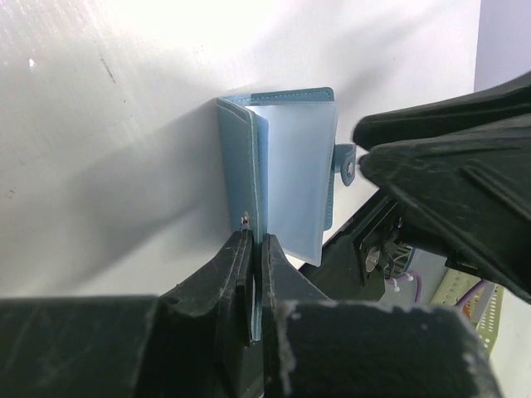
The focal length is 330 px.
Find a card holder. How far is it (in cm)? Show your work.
Pixel: (283, 157)
Endpoints: (283, 92), (297, 257)
Size in pixels = √((297 - 283)² + (257 - 92)²) = 166 px
True size ≈ 10.6 cm
Distance = focal length · true size / size in pixels = 330 · 10.6 / 166 = 21.1 cm
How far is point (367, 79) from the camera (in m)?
0.29
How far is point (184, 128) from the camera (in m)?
0.18
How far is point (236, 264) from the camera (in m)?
0.10
